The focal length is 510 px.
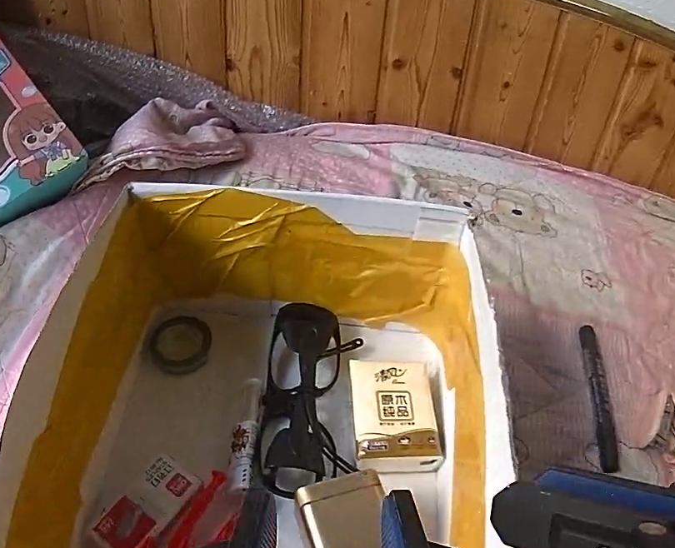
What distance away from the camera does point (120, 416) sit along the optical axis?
0.314m

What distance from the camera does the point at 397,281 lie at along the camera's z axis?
35.6 centimetres

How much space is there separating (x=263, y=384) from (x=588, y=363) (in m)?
0.259

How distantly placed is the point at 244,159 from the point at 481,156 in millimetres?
267

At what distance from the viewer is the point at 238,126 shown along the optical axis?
0.607m

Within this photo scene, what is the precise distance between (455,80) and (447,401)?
15.18 inches

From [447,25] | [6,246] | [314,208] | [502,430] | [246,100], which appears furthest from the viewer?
[246,100]

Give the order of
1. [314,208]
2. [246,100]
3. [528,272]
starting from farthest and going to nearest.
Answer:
[246,100] > [528,272] > [314,208]

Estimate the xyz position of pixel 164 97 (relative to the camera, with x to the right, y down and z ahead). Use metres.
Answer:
(-0.205, -0.223, 0.576)

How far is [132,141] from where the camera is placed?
0.474 metres

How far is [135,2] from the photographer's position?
524 millimetres

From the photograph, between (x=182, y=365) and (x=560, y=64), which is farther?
(x=560, y=64)

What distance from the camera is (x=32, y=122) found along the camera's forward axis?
0.433 metres

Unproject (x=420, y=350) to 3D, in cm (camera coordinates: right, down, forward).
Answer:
(6.1, 5.5, 37.1)

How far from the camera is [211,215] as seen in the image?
0.325 m

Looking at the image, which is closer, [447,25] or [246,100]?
[447,25]

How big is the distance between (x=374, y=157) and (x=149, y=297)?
12.26 inches

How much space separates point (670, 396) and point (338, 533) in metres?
0.299

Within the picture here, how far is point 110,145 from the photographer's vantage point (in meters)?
0.490

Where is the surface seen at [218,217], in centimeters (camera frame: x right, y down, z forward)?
(-7.6, -3.8, 32.7)

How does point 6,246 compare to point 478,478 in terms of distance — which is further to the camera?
point 6,246

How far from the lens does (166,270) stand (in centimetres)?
36.3

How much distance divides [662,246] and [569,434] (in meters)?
0.324
